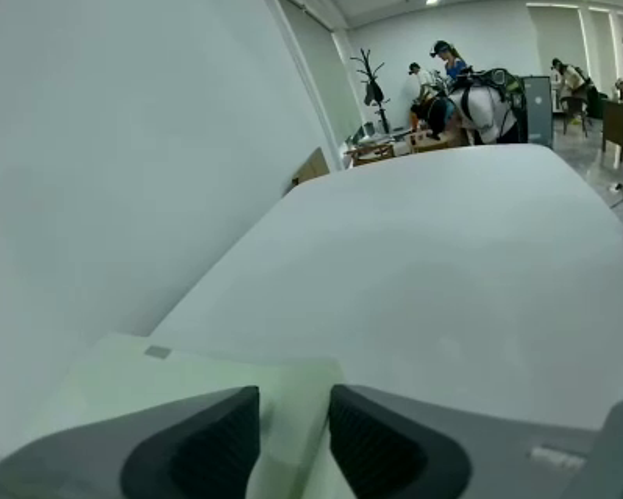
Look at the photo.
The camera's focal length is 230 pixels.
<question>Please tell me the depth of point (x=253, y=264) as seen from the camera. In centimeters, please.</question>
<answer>~40.1 cm</answer>
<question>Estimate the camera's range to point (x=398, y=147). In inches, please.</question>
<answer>~119.4 in</answer>
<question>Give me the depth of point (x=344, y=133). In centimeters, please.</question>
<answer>~241.0 cm</answer>
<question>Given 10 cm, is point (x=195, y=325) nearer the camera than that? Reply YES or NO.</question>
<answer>NO</answer>
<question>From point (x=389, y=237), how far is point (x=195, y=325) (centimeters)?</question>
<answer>~30.6 cm</answer>
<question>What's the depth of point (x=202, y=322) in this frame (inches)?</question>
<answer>~12.2 in</answer>
